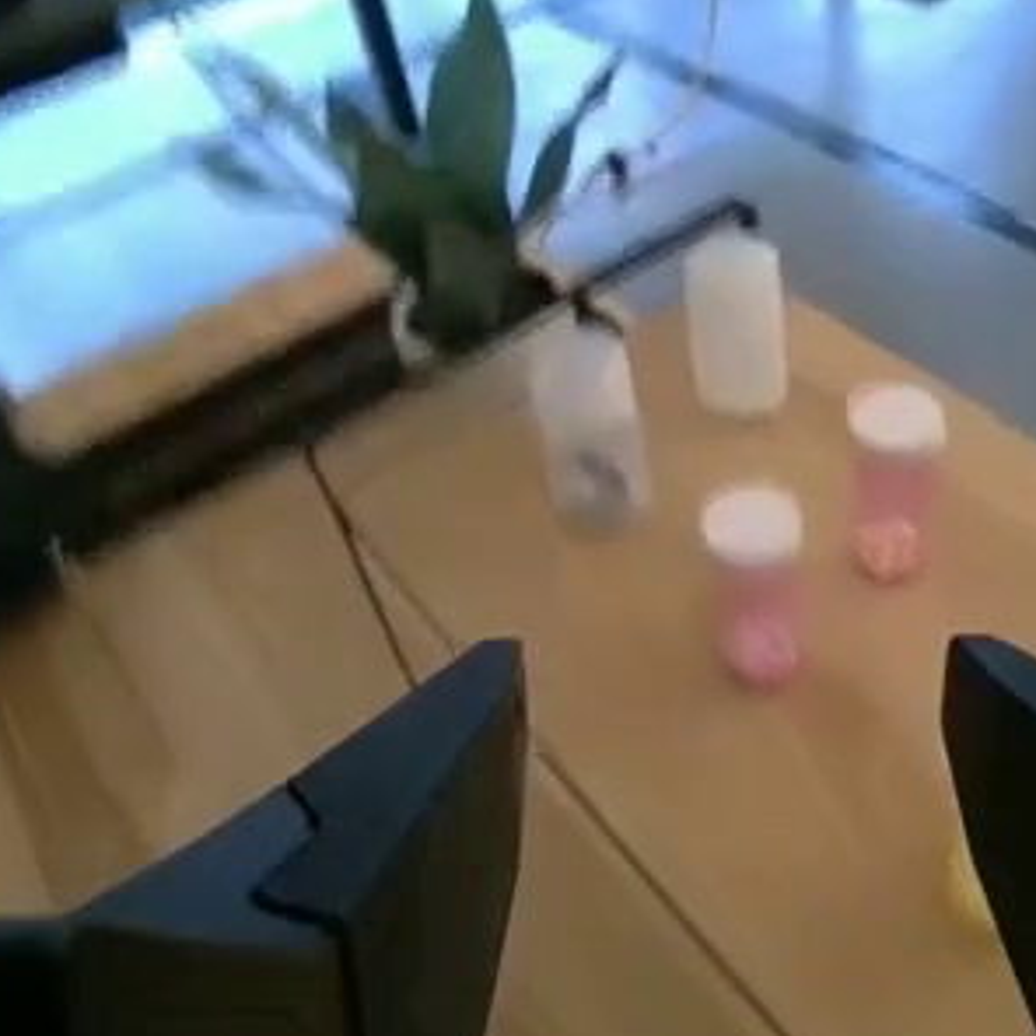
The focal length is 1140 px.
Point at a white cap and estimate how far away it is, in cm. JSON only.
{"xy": [750, 516], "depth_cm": 29.7}
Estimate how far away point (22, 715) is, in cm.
54.7
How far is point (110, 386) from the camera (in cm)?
72.1
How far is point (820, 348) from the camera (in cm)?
44.1
